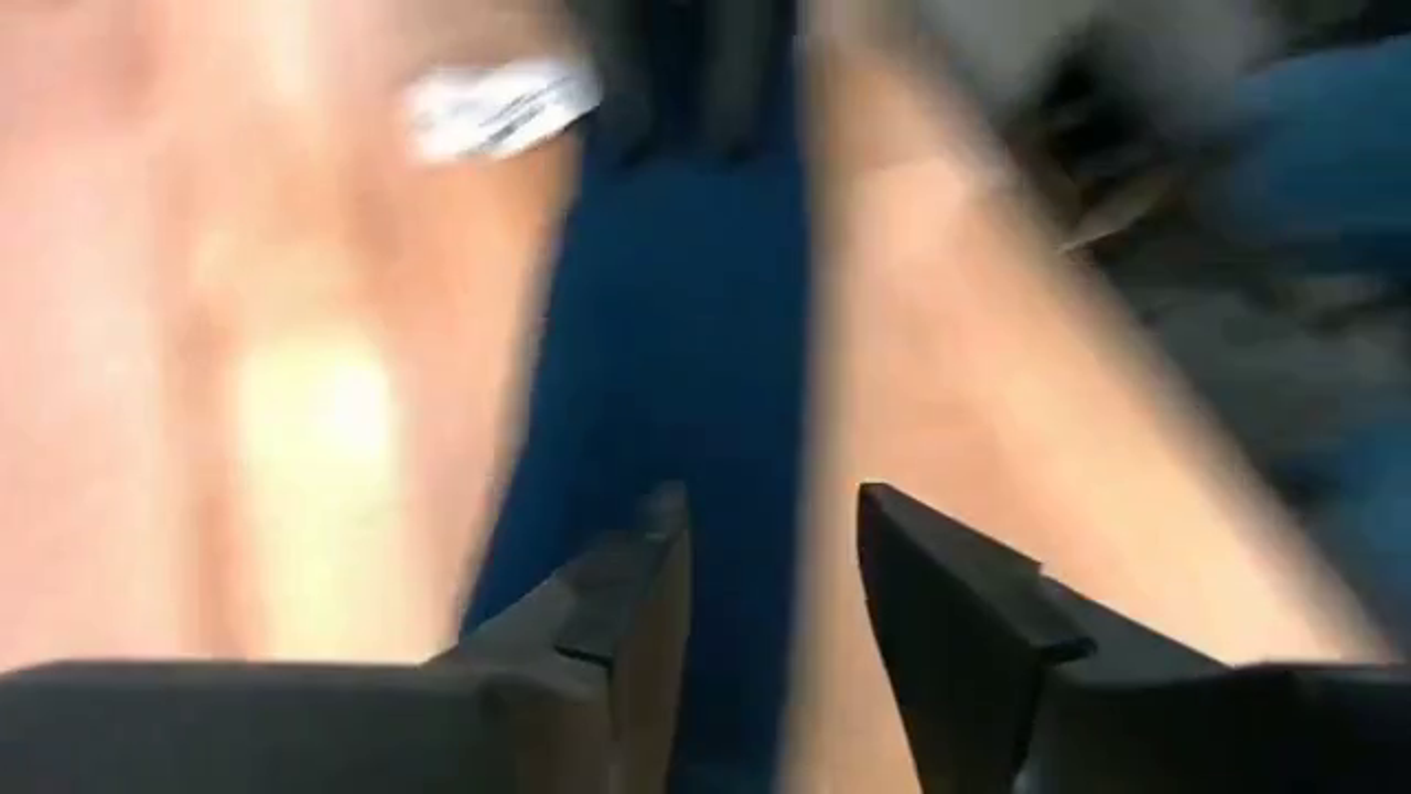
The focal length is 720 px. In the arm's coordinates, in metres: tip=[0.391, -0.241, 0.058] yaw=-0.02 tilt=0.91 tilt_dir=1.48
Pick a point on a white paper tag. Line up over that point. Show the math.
White paper tag: at (488, 111)
Spot straight below the gripper: (735, 634)
Error right in the picture ≈ -0.081 m
Error up in the picture ≈ 0.168 m
Picture right, in the arm's axes = (cos(yaw), sin(yaw)) = (cos(-0.02), sin(-0.02)) = (1.000, -0.020)
Picture up, in the arm's axes = (-sin(yaw), cos(yaw)) = (0.020, 1.000)
Move = error right · picture right + error up · picture up = -0.081 · (1.000, -0.020) + 0.168 · (0.020, 1.000) = (-0.078, 0.170) m
Target = tip + move = (0.391, -0.241) + (-0.078, 0.170) = (0.313, -0.071) m
Distance to move = √((-0.078)² + 0.170²) = 0.187 m
Lined up before moving (within 0.02 m)? 0.187 ≥ 0.02, so no
